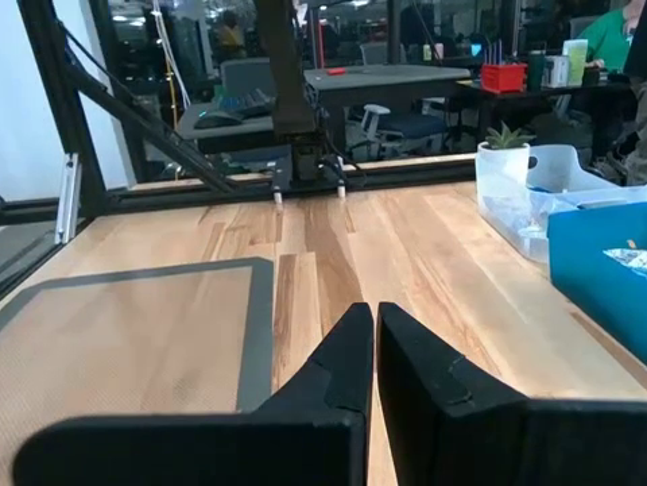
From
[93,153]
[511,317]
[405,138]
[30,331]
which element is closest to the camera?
[511,317]

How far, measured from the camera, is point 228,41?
3.357 metres

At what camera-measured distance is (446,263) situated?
0.493 meters

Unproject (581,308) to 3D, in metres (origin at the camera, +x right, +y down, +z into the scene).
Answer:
(0.233, 0.059, 0.390)

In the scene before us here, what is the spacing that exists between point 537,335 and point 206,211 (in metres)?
0.551

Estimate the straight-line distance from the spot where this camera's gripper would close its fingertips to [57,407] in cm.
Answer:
32.4

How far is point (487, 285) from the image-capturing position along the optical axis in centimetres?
44.1

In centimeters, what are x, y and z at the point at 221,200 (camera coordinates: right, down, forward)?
(-17.7, -7.4, 76.9)

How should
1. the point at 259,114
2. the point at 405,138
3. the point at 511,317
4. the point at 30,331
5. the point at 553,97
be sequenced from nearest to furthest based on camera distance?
the point at 511,317 < the point at 30,331 < the point at 259,114 < the point at 553,97 < the point at 405,138

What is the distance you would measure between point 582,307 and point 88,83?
0.731m

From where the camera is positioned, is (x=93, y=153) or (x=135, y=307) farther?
(x=93, y=153)

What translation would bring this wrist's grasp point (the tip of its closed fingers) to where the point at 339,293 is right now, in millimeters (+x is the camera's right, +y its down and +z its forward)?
(4, 33, 347)

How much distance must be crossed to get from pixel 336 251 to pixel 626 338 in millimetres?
313

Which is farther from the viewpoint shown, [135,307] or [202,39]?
[202,39]

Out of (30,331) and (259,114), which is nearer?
(30,331)

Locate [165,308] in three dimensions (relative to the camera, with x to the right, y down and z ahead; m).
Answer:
(-0.165, 0.068, 0.459)

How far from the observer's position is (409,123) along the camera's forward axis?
3.235 meters

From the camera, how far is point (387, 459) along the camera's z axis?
0.257 m

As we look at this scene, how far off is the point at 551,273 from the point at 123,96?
0.687m

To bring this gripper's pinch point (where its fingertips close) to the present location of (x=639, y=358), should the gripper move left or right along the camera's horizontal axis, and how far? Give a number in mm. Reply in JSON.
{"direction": "right", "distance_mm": 227}

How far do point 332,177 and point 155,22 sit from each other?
129.10 inches

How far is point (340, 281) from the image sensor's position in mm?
480

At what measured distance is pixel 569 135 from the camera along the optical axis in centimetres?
292.9

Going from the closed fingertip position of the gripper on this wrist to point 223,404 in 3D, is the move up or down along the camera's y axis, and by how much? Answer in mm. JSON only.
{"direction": "down", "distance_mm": 100}

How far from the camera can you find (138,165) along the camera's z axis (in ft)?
10.759

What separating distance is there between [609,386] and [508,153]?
0.409m

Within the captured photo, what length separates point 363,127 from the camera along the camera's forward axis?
10.984 ft
